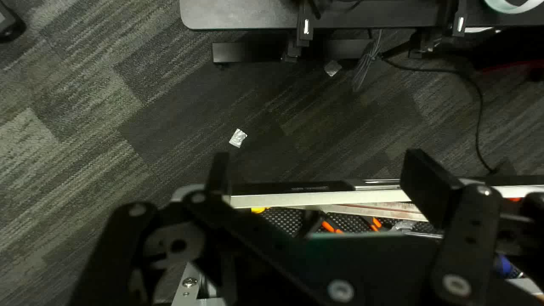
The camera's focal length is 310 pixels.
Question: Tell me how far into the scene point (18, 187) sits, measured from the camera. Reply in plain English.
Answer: Its depth is about 4.5 feet.

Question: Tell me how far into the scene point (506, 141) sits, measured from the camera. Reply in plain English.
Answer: Its depth is about 4.9 feet.

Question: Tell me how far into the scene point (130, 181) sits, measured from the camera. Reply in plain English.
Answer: Its depth is about 4.6 feet.

